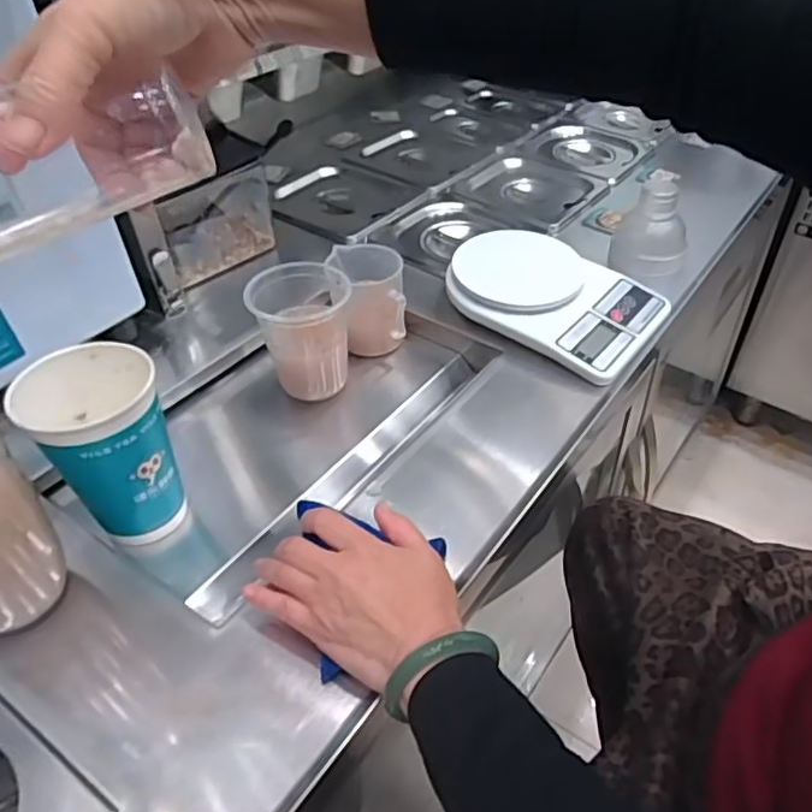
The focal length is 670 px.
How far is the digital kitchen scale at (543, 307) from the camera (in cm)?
68.2
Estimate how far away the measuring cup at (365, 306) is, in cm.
66.7
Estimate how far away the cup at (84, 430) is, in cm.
48.1
